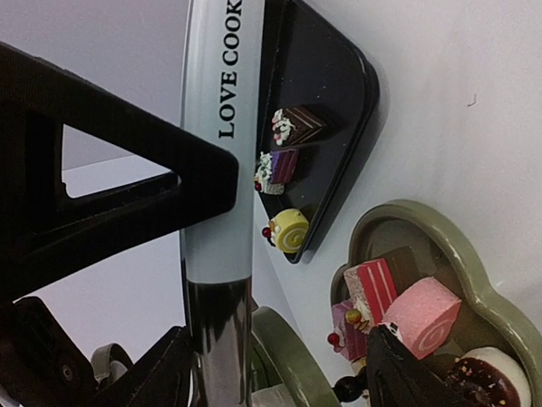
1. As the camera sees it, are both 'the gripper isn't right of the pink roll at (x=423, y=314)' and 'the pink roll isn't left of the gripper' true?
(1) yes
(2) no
1
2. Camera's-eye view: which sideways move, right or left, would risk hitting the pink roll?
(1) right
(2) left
1
